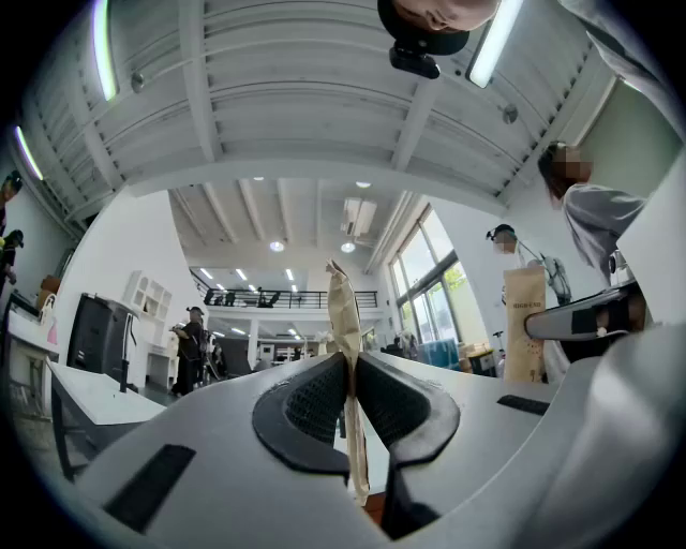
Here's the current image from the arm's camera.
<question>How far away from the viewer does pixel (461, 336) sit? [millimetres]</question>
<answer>2894</answer>
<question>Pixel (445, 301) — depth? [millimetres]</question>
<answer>3539</answer>
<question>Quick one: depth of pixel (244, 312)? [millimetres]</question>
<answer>5477</answer>
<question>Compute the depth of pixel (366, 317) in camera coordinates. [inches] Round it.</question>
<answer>245</answer>
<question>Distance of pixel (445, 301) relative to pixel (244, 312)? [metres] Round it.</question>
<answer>6.57</answer>
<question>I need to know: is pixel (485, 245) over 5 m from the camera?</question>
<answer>Nope</answer>
